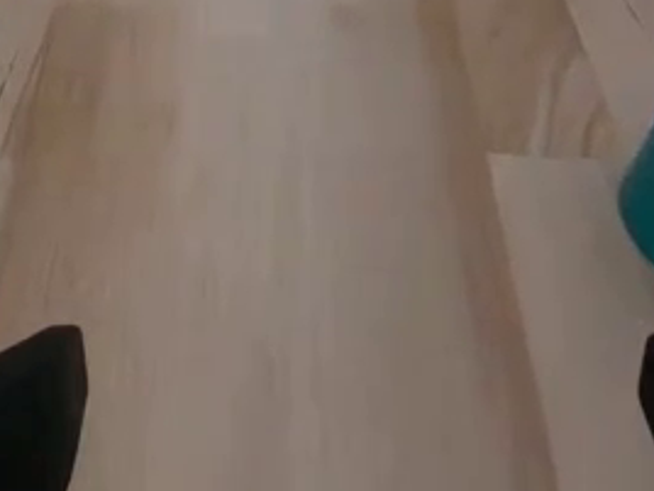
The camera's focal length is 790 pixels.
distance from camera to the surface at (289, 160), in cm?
Roughly 22.9 cm.
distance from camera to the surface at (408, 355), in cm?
Roughly 19.4 cm.
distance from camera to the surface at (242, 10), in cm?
Roughly 26.9 cm.
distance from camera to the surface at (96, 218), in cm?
Roughly 20.8 cm.
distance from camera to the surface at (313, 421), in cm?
Roughly 18.1 cm.
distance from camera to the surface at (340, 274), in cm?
Roughly 20.7 cm.
